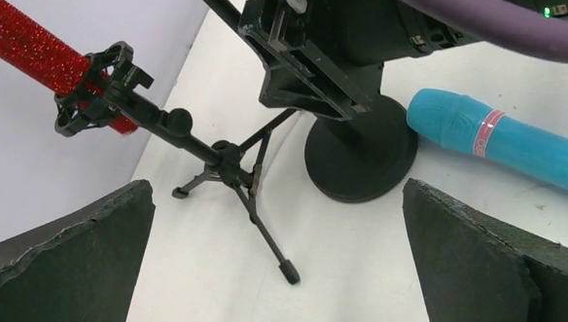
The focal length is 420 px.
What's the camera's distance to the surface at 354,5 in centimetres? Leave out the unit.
20.0
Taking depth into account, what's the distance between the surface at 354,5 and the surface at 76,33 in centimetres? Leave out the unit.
42.4
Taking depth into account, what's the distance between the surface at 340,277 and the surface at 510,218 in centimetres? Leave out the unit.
14.1
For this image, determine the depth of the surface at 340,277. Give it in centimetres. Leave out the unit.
36.2
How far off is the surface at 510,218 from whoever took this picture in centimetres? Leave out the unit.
31.3
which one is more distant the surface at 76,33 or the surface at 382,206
surface at 76,33
